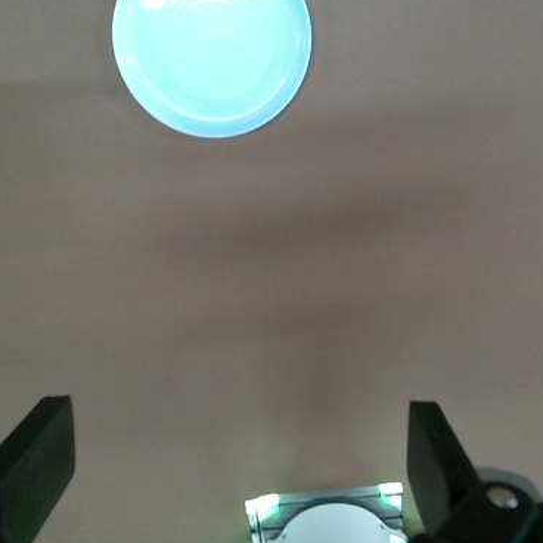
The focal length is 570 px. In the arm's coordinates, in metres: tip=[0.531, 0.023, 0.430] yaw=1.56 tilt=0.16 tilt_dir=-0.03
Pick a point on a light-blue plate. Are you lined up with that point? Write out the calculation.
Light-blue plate: at (213, 39)
Going straight down, the gripper lands at: (270, 151)
Error right in the picture ≈ -0.053 m
Error up in the picture ≈ 0.110 m
Picture right, in the arm's axes = (cos(yaw), sin(yaw)) = (cos(1.56), sin(1.56)) = (0.011, 1.000)
Picture up, in the arm's axes = (-sin(yaw), cos(yaw)) = (-1.000, 0.011)
Move = error right · picture right + error up · picture up = -0.053 · (0.011, 1.000) + 0.110 · (-1.000, 0.011) = (-0.111, -0.052) m
Target = tip + move = (0.531, 0.023) + (-0.111, -0.052) = (0.420, -0.029) m
Length of the move = √((-0.111)² + (-0.052)²) = 0.123 m
Lined up (within 0.02 m)? 0.123 ≥ 0.02, so no
